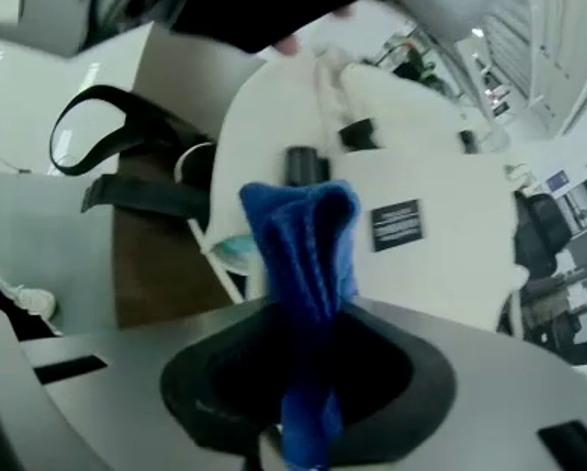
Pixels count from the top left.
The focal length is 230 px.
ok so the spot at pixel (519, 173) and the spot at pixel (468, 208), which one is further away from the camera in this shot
The spot at pixel (519, 173).
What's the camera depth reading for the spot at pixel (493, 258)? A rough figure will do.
Approx. 18 centimeters.
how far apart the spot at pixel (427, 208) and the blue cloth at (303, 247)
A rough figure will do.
Approx. 11 centimeters.
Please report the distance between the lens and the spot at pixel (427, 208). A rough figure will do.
Approx. 15 centimeters.
